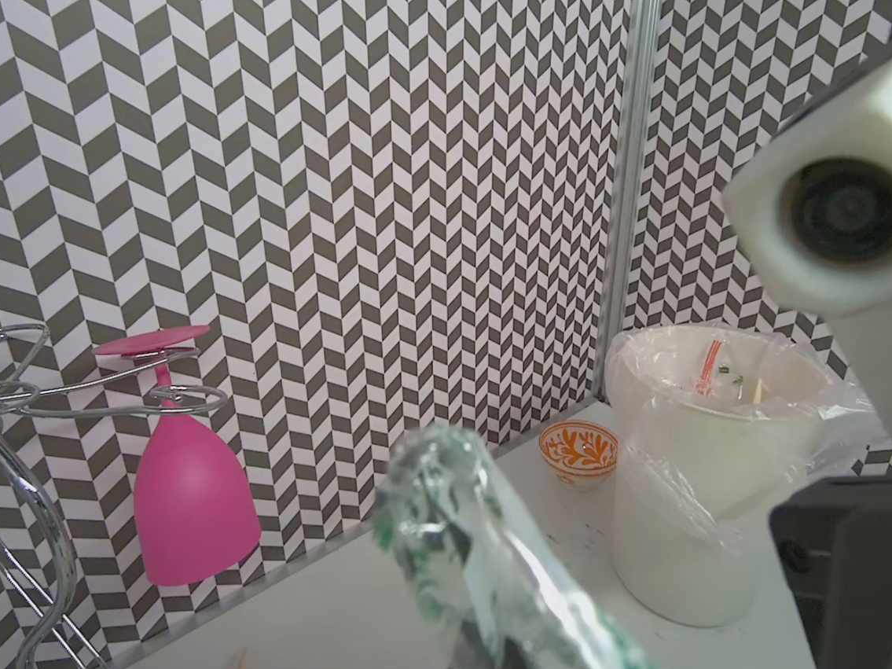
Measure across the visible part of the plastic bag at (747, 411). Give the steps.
True size ≈ 21.6 cm
Edge pixels: (747, 331), (747, 550)
Size in the image = 550 - 331 = 219 px
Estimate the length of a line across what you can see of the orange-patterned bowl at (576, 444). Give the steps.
True size ≈ 9.4 cm
Edge pixels: (578, 421), (578, 489)
Size in the image = 489 - 421 = 68 px
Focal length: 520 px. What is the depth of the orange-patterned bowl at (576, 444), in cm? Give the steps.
Distance = focal length · true size / size in the image = 520 · 9.4 / 68 = 71.9 cm
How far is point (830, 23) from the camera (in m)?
0.592
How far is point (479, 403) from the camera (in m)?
0.745
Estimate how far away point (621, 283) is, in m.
0.863
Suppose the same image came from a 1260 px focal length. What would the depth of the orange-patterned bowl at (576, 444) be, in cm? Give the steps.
Distance = focal length · true size / size in the image = 1260 · 9.4 / 68 = 174.2 cm
